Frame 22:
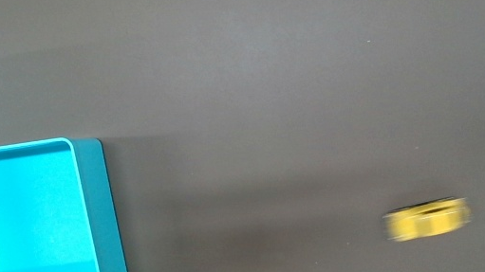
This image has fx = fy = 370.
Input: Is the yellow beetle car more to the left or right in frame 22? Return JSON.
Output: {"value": "right"}
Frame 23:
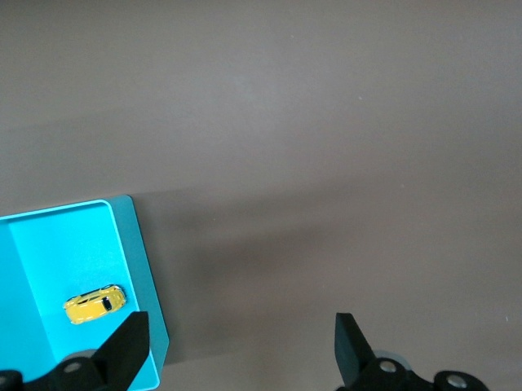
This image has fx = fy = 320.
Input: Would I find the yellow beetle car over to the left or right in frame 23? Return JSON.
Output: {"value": "left"}
